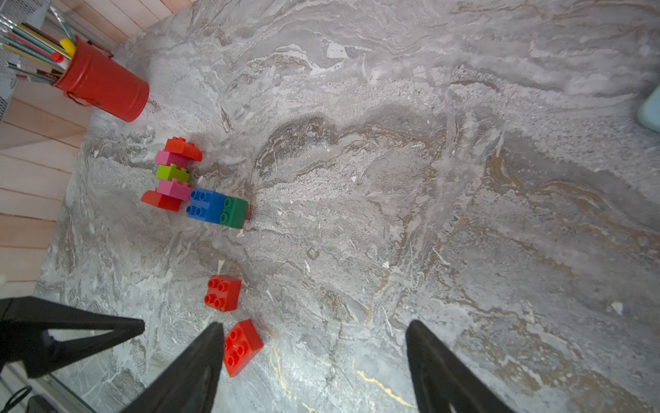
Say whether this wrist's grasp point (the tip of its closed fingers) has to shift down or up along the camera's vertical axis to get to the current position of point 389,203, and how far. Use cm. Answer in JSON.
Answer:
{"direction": "up", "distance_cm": 5.1}

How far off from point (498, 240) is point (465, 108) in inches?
4.48

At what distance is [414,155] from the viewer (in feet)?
0.739

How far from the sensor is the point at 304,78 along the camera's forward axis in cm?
31.0

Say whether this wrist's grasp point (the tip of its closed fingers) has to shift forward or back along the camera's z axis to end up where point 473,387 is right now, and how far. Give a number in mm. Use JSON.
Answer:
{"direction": "back", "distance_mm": 34}

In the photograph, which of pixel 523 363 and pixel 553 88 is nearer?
pixel 523 363

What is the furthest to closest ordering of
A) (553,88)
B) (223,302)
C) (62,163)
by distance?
(62,163) > (223,302) > (553,88)

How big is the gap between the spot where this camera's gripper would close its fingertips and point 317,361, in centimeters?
15.7

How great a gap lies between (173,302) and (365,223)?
0.288 meters

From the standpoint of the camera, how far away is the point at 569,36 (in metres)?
0.191

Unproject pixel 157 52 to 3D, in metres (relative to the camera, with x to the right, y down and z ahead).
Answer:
(-0.359, -0.316, 0.518)

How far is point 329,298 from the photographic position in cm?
23.1

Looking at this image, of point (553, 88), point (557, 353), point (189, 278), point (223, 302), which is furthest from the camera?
point (189, 278)

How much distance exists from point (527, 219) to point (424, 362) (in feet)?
0.536

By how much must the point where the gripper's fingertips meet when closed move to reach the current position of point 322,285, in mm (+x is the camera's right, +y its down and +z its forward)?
(5, 28, 142)

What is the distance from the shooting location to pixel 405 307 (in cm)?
20.1

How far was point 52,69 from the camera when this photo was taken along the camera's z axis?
380mm

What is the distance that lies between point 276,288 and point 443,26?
0.317 m

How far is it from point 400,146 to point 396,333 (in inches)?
6.43

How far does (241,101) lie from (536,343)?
1.347 feet

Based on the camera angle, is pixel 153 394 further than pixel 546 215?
No

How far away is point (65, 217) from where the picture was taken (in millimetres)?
541

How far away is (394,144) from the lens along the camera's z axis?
23.6 centimetres

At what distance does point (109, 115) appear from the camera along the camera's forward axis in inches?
21.85

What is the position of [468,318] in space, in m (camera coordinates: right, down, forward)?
(0.119, 0.084, 0.181)

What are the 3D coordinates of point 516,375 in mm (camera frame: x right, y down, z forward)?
(141, 113, 163)
